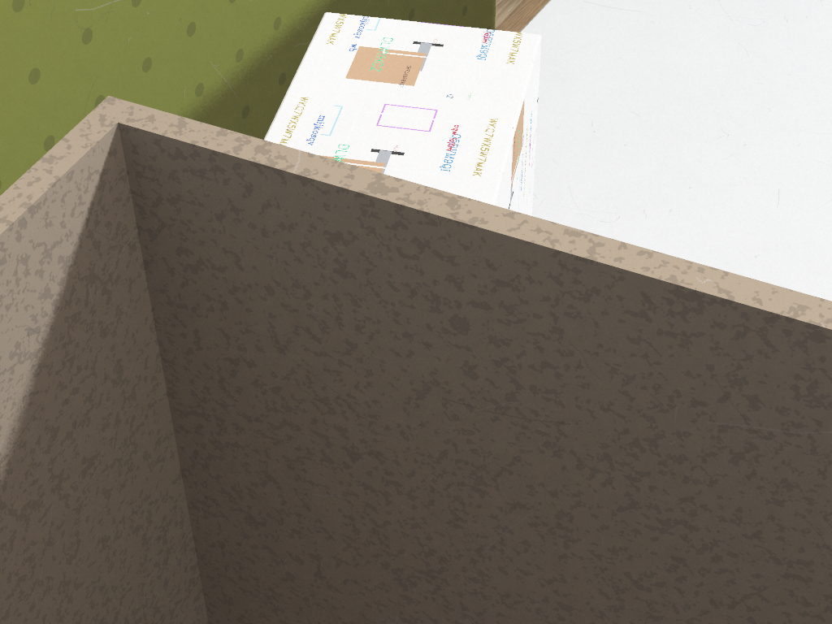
Is the surface at column 383, row 462 out past 50 cm from the camera?
A: Yes B: No
B
What depth does the camera see the surface at column 816, row 326 at?
A: 60 cm B: 29 cm C: 125 cm
B
For the surface at column 22, row 384 and the surface at column 616, row 158, whose distance to the camera is larger?
A: the surface at column 616, row 158 B: the surface at column 22, row 384
A
Range to the surface at column 114, row 435?
A: 25 cm B: 16 cm C: 57 cm D: 38 cm
D
How far is the surface at column 315, row 48 from where the picture was taken?
A: 9 cm B: 41 cm C: 25 cm D: 15 cm
B
